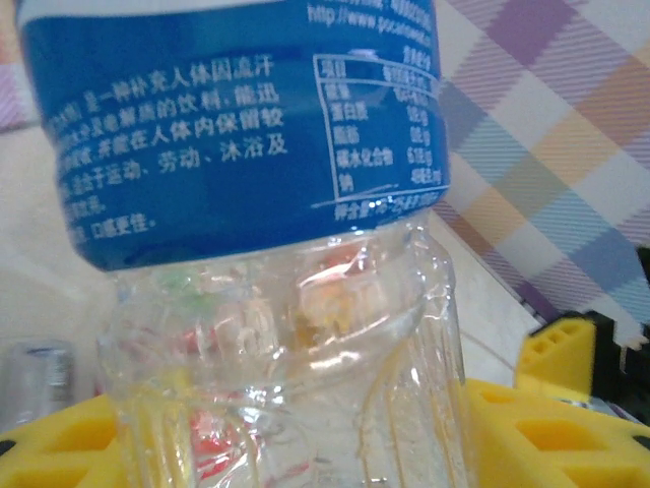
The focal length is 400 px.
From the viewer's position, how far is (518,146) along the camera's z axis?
65.1 centimetres

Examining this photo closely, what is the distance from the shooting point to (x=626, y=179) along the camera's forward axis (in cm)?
57.5

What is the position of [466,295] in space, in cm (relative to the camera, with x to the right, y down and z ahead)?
(23.9, 8.1, 64.5)

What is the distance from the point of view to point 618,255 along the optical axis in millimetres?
626

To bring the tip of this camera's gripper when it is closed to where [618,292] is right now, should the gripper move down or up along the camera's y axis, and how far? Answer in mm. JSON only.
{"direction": "down", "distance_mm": 42}

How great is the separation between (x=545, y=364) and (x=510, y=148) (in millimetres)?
503

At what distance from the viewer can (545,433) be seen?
0.07 m

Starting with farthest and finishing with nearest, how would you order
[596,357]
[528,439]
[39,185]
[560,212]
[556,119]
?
[560,212], [556,119], [39,185], [596,357], [528,439]

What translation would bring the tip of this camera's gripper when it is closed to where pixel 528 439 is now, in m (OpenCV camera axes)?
(0.033, -0.004, -0.029)

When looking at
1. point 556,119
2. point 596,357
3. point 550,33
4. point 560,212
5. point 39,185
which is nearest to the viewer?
point 596,357

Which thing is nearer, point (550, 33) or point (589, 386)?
point (589, 386)

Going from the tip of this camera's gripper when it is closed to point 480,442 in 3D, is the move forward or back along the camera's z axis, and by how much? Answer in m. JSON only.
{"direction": "back", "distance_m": 0.017}

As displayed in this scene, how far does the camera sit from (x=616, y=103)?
543mm

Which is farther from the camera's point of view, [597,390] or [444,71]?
[444,71]

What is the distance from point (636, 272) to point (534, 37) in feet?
1.30

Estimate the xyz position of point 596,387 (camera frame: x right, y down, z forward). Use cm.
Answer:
(18.2, 9.3, 25.9)

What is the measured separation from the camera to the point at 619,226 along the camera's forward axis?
1.990 ft

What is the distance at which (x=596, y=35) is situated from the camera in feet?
1.73

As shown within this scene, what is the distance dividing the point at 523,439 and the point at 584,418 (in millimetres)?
16

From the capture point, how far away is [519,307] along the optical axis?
2.216 feet

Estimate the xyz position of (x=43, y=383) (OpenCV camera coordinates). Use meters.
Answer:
(-0.231, 0.116, 0.330)

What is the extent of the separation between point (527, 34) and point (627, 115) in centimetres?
17.9

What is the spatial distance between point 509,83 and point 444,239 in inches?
10.48

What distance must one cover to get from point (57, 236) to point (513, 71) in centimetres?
66.8

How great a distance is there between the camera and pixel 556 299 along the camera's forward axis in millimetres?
724

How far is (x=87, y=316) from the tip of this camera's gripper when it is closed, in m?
0.41

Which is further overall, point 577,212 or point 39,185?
point 577,212
